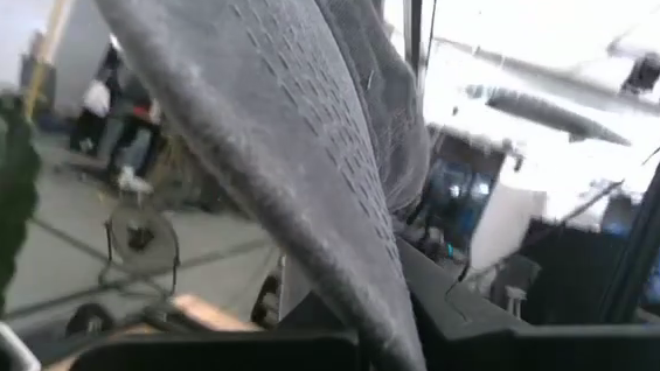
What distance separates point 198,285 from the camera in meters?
3.020

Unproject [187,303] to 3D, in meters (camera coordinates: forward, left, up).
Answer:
(0.841, 0.316, -0.263)

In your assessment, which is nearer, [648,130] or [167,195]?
[648,130]

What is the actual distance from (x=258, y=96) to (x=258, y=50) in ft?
0.042

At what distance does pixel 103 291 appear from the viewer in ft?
8.237

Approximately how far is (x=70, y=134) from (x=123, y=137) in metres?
0.583

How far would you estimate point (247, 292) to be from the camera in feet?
10.589

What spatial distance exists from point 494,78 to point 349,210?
440.4 cm

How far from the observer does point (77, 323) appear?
65.1 centimetres

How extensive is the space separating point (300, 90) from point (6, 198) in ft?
1.078

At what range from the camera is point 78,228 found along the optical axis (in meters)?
3.231

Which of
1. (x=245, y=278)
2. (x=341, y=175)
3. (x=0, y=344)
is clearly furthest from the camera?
(x=245, y=278)

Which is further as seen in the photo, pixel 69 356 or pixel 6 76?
pixel 6 76

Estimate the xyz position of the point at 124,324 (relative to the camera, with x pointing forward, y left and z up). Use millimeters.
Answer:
(672, 364, -247)

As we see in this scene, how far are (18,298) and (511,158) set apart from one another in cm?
427.7

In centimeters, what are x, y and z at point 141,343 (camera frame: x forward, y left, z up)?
(3.5, 1.8, -1.5)

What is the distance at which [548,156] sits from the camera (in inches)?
158.06

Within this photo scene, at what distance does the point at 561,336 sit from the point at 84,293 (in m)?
2.914

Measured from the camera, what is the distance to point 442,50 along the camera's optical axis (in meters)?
3.970

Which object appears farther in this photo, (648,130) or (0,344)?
(648,130)

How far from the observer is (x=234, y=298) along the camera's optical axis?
304.3 centimetres

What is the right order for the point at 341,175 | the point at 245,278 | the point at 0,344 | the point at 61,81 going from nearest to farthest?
1. the point at 341,175
2. the point at 0,344
3. the point at 245,278
4. the point at 61,81

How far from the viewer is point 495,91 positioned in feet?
13.028
